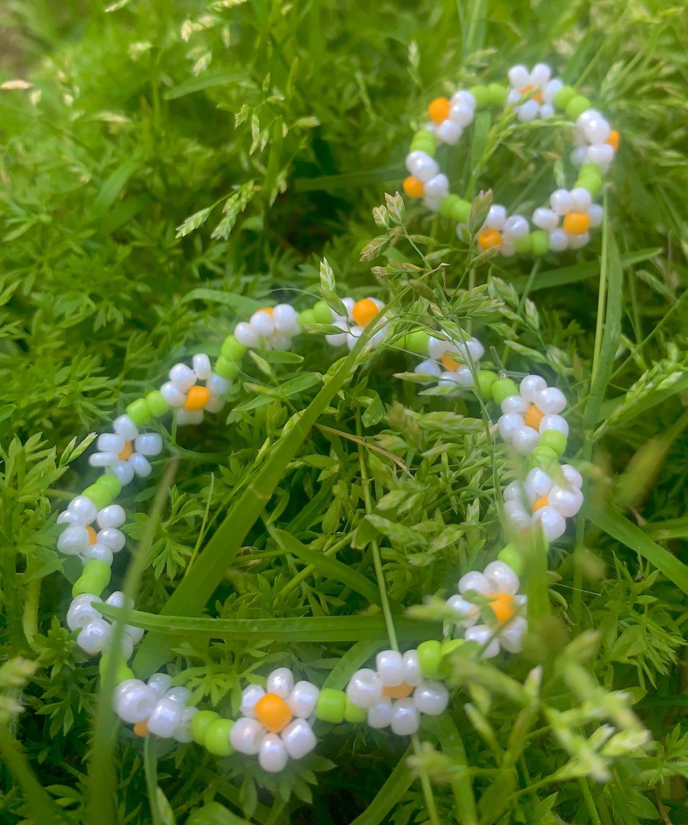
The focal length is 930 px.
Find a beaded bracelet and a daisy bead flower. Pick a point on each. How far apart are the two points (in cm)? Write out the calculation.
Beaded bracelet: pixel (525, 109), depth ≈ 14.5 cm
Daisy bead flower: pixel (275, 720), depth ≈ 10.8 cm
Offset in the image plane ≈ 9.1 cm
Depth offset = 14.5 - 10.8 = 3.7 cm
Total distance = √(offset in the image plane² + depth offset²) = √(9.1² + 3.7²) = 9.8 cm
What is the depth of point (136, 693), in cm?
11.1
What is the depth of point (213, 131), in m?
0.162
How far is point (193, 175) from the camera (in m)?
0.154
